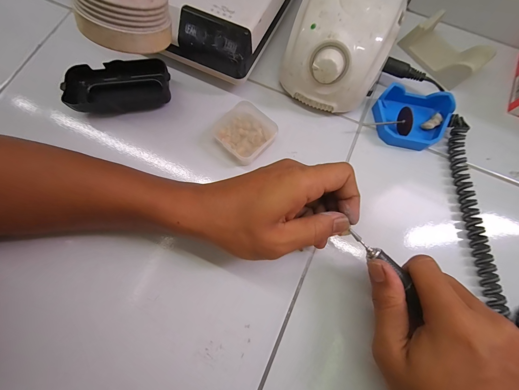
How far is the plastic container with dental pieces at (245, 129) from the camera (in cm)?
26.9
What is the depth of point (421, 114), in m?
0.256
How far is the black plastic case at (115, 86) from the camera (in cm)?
27.8
